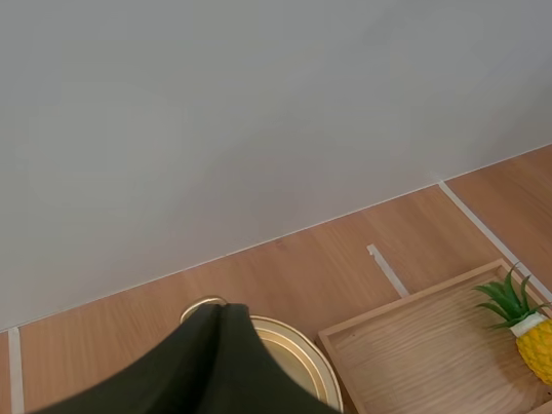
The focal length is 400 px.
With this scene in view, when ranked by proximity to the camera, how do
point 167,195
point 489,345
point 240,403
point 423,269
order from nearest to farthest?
1. point 240,403
2. point 167,195
3. point 489,345
4. point 423,269

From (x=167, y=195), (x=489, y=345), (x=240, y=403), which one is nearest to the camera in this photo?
(x=240, y=403)

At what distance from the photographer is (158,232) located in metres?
0.435

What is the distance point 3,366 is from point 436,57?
22.25 inches

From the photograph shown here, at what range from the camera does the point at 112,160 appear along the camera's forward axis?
33.6 cm

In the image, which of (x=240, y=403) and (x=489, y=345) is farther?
(x=489, y=345)

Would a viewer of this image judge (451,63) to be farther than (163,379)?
Yes

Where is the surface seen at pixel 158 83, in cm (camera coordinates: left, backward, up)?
(8.8, -29.9, 9.2)

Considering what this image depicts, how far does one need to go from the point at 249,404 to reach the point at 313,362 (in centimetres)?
32.8

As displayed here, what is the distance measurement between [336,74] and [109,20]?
0.196 m

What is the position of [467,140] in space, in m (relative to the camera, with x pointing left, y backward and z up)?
(-0.264, -0.558, 0.092)

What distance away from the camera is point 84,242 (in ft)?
1.306

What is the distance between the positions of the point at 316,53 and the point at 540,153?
0.527 meters

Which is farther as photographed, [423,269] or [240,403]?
[423,269]

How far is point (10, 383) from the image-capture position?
1.352 ft

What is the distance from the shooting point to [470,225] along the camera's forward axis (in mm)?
571

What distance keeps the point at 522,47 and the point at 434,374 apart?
0.372 meters

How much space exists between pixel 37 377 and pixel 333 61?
44.5cm

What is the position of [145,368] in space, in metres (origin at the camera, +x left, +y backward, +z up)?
(0.026, -0.076, -0.032)

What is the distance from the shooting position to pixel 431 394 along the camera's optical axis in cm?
41.0

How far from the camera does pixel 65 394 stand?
1.334 ft

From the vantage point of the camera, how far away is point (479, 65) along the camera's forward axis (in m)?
0.441

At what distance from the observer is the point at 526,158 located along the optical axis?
665mm
